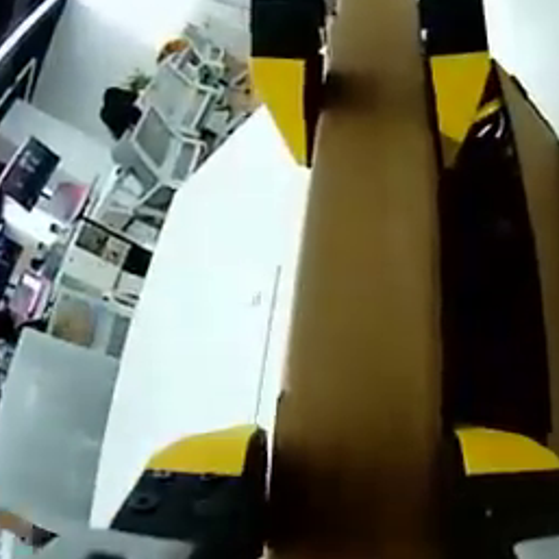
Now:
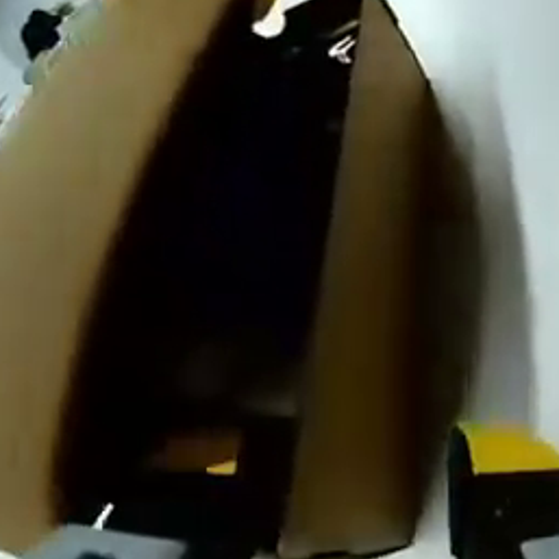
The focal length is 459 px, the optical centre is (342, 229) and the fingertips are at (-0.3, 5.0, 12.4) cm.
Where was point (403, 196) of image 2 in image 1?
out of view
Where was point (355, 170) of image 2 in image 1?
[544, 257]
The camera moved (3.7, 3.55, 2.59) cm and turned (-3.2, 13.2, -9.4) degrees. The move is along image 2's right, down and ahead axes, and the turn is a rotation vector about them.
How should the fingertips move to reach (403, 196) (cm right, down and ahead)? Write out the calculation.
Same point in image 1: out of view, so can't triangulate
Estimated depth ≈ 22.0 cm
Right of the camera = (x - centre x) * depth / focal length = (403 - 342) * 22.0 / 459 = 2.9 cm
Down from the camera = (y - centre y) * depth / focal length = (196 - 229) * 22.0 / 459 = -1.6 cm
Offset = (right, down, depth) - fingertips = (2.9, -1.6, 22.0) - (-0.3, 5.0, 12.4) = (3.2, -6.6, 9.6) cm
Would the fingertips close on that exact spot? no
